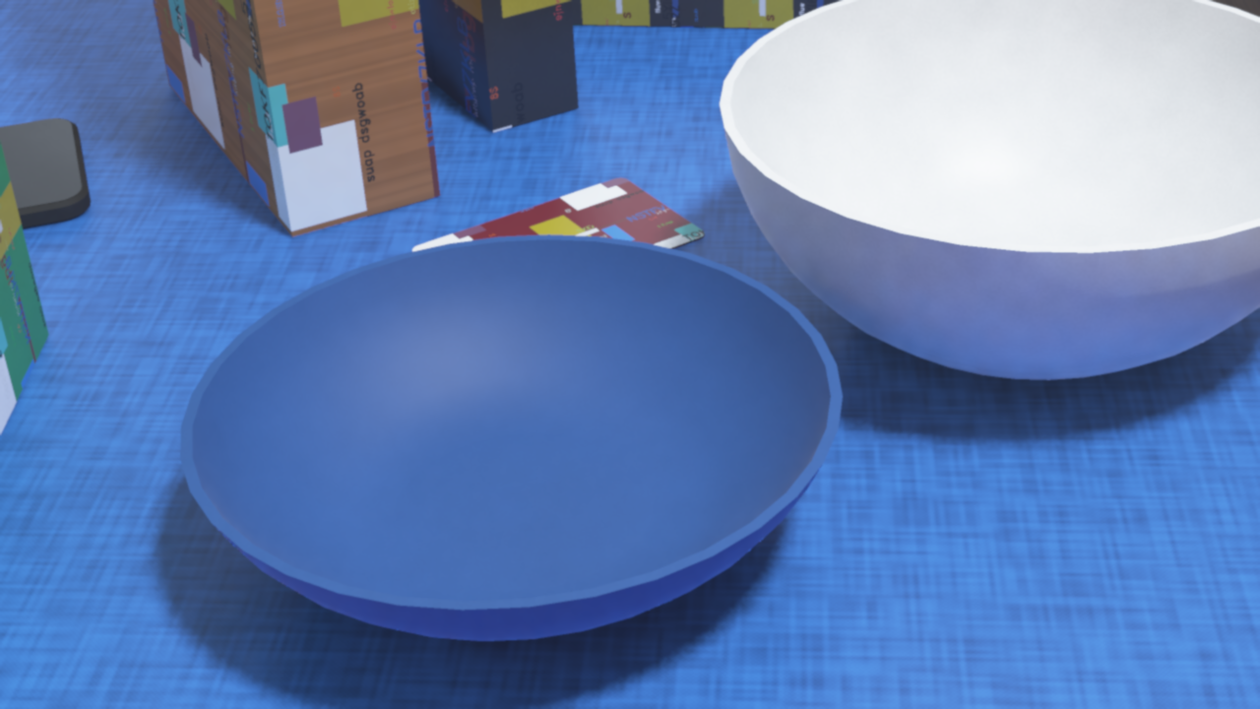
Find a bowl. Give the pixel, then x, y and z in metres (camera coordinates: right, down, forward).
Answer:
(512,433), at (-0.034, 0.023, 0.545)

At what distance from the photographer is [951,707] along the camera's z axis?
449 millimetres

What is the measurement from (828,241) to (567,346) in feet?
0.295

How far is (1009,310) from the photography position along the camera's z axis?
499 millimetres

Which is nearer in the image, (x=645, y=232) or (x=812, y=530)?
(x=812, y=530)

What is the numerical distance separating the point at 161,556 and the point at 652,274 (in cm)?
16.0

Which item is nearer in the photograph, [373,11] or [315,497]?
[315,497]

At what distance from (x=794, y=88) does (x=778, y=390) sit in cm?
13.8

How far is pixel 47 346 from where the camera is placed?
60.6 centimetres

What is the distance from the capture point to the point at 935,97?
0.644 meters

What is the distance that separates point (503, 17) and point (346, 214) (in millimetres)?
98

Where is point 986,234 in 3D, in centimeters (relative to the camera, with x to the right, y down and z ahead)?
(11.8, -3.9, 62.8)

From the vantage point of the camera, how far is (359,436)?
53.8cm

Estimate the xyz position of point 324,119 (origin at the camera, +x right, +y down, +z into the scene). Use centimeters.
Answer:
(-10.3, -7.9, 64.2)

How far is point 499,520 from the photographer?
1.677 feet

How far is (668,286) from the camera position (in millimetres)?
555

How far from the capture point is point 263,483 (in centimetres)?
50.5

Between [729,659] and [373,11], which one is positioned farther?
[373,11]
